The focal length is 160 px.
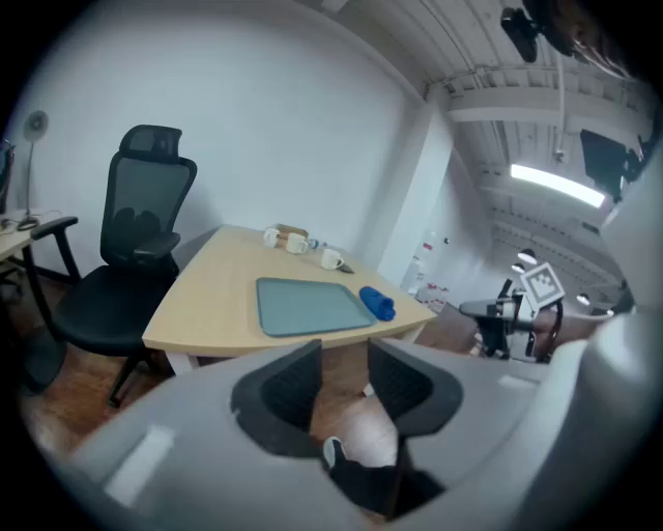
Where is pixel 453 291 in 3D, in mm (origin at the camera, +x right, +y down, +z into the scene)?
(3124, 763, 3521)

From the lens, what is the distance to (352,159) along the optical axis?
45.63 inches

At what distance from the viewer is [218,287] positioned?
359 millimetres

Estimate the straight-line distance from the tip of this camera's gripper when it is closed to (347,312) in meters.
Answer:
0.38

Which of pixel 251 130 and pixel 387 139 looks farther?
pixel 387 139

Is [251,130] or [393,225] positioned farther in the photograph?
[393,225]

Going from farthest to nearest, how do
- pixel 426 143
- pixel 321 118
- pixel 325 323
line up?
1. pixel 426 143
2. pixel 321 118
3. pixel 325 323

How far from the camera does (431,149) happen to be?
1229 mm

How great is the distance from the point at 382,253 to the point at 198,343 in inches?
54.96

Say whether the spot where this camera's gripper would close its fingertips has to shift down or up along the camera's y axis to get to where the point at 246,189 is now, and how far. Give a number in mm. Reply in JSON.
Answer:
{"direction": "up", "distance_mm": 550}

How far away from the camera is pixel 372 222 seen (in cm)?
149.8

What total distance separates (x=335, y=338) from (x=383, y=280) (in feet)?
2.15

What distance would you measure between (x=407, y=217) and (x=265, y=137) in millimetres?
1338

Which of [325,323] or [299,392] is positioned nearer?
[299,392]

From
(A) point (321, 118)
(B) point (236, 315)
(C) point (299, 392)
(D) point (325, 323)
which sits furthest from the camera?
(A) point (321, 118)

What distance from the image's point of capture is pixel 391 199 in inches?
55.21

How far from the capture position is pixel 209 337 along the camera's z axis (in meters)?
0.23

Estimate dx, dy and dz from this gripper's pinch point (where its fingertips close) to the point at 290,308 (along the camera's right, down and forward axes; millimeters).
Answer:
(-127, 68, 289)

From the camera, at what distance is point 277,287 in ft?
1.54

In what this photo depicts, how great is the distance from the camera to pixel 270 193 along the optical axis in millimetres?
996

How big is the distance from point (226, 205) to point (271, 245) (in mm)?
497

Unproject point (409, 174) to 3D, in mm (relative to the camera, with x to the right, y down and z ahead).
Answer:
(700, -831, 1268)

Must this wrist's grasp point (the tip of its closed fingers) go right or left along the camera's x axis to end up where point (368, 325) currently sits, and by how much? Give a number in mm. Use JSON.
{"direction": "right", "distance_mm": 89}

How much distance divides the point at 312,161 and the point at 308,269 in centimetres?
85.0

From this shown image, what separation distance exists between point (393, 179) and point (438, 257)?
198.7cm

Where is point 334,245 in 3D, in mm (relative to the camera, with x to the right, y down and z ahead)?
(-9, -162, 1394)

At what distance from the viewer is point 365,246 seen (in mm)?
1565
